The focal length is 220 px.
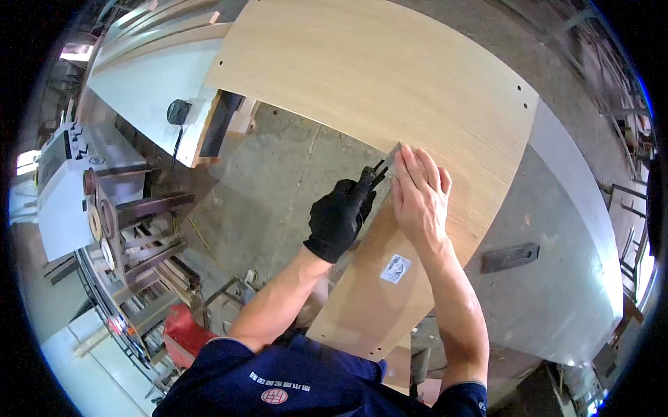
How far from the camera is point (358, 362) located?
1.465 ft

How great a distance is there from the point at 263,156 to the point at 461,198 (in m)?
1.133

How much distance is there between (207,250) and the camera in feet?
4.843

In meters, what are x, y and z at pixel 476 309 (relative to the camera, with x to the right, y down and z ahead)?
(0.229, 0.167, 0.268)

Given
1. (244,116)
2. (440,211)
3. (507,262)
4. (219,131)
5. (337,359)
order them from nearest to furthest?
(440,211)
(507,262)
(337,359)
(219,131)
(244,116)

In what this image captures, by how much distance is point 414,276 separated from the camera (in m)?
0.402

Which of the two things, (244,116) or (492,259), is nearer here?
(492,259)

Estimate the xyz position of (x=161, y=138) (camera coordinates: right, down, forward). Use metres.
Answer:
(-0.500, -0.200, 0.436)

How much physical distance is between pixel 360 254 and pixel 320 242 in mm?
100

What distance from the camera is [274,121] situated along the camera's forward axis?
1.166 metres

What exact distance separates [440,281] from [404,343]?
1.230 m

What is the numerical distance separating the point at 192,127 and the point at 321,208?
383 millimetres

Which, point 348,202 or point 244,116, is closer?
point 348,202

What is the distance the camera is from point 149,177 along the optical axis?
4.439 feet

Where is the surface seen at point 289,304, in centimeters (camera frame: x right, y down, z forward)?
(-8.0, 16.5, 33.7)

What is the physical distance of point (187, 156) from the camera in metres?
0.430

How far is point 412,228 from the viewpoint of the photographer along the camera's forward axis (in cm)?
32.9

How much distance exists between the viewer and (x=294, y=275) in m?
0.341

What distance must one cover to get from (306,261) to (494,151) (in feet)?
1.344

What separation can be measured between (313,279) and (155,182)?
1862mm

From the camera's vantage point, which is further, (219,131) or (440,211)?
(219,131)

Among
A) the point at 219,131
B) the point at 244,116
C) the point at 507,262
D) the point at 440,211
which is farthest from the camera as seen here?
the point at 244,116

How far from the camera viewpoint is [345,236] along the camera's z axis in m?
0.344
